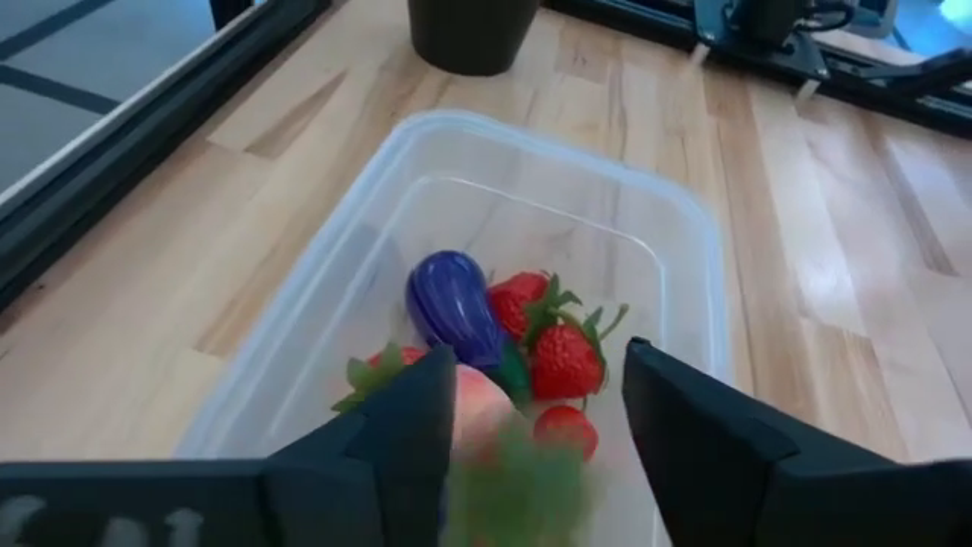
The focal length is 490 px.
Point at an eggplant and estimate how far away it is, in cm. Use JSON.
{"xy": [450, 310], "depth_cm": 19.6}
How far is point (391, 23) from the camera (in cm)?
38.4
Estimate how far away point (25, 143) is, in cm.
129.7
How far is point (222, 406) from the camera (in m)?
0.103
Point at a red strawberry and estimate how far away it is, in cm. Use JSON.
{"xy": [562, 426], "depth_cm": 18.6}
